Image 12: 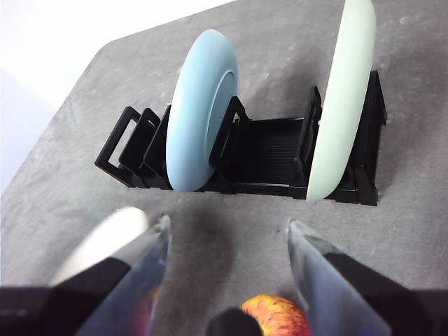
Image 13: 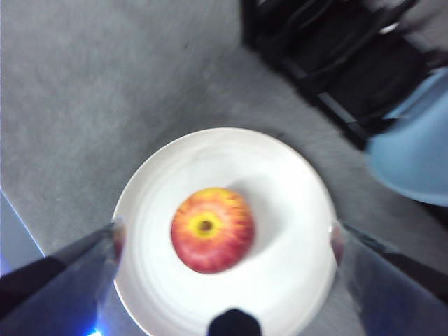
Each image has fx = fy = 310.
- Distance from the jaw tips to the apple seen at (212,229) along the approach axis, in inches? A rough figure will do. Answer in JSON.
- {"value_in": 4}
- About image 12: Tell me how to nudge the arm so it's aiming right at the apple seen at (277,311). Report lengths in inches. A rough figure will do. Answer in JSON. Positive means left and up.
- {"left_in": -2, "up_in": -5}
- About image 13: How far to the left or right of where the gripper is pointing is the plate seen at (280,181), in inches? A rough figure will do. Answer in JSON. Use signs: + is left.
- {"left_in": -2}
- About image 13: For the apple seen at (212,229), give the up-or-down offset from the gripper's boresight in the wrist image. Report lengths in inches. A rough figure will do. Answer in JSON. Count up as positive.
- {"up_in": -2}
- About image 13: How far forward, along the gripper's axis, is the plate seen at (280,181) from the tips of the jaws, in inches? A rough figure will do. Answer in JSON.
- {"value_in": 6}
